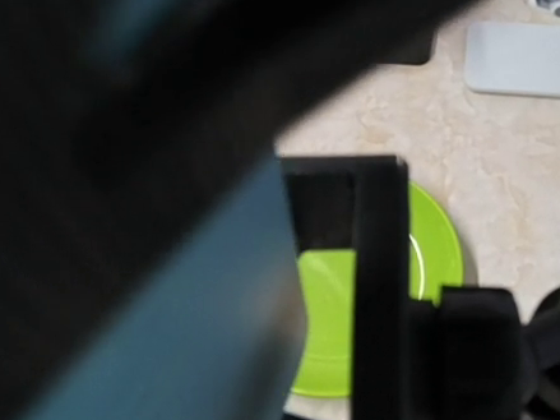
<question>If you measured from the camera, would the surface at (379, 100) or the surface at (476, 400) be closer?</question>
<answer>surface at (476, 400)</answer>
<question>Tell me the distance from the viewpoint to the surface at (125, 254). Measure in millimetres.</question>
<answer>36</answer>
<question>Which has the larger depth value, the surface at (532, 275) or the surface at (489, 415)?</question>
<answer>surface at (532, 275)</answer>
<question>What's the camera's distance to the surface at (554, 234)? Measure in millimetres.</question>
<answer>379</answer>
